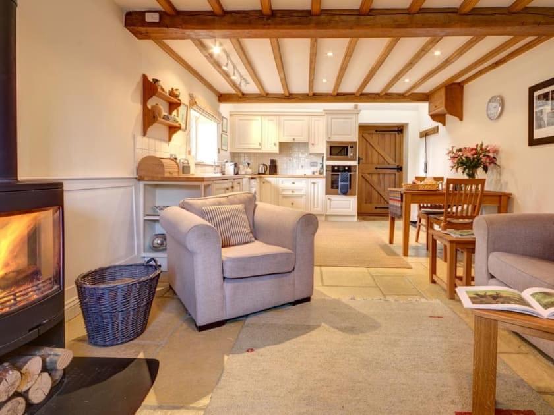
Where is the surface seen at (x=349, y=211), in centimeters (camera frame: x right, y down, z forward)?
(141, 8, 693)

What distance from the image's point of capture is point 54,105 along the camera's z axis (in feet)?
7.12

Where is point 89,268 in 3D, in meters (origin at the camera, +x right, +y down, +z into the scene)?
(-1.36, 0.44, 2.58)

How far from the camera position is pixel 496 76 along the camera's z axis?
14.0 feet

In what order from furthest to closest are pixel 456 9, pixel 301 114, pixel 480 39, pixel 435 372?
pixel 301 114
pixel 480 39
pixel 456 9
pixel 435 372

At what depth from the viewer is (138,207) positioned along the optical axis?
10.8 feet

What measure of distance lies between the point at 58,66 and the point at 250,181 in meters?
4.16

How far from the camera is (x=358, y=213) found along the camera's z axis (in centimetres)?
795

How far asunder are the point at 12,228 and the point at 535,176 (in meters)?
4.25

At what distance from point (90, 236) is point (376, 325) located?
2.07 metres

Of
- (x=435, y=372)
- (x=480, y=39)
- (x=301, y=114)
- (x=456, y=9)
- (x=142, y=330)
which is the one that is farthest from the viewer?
(x=301, y=114)

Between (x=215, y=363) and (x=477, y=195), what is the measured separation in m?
3.03

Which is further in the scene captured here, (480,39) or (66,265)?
(480,39)

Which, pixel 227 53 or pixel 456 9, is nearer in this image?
pixel 456 9

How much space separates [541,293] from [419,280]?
5.94 ft

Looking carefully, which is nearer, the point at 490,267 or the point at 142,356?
the point at 142,356

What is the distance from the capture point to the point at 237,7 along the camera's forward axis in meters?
2.97

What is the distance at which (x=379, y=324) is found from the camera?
2.22 m

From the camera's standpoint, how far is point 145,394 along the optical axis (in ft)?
4.97

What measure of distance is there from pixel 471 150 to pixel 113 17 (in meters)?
3.89

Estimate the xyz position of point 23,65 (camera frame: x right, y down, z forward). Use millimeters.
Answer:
(-1367, -766, 1921)

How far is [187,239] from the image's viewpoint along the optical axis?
6.63 ft

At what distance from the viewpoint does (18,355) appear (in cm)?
146
